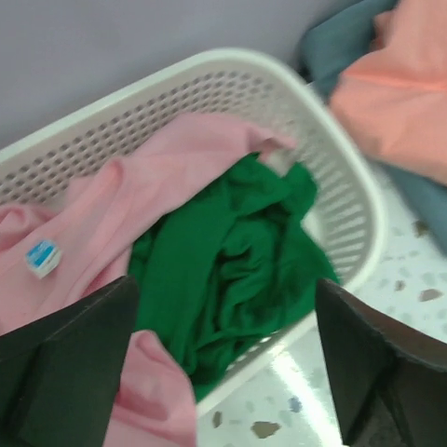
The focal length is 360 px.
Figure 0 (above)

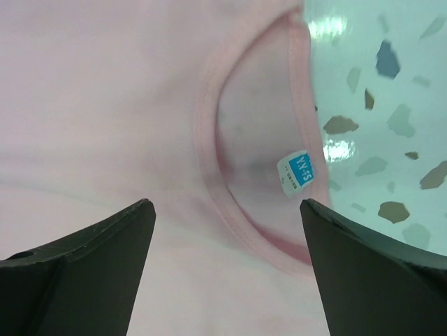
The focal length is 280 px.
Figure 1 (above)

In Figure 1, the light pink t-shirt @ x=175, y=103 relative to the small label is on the left.
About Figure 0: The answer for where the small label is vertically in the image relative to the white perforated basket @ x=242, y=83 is down.
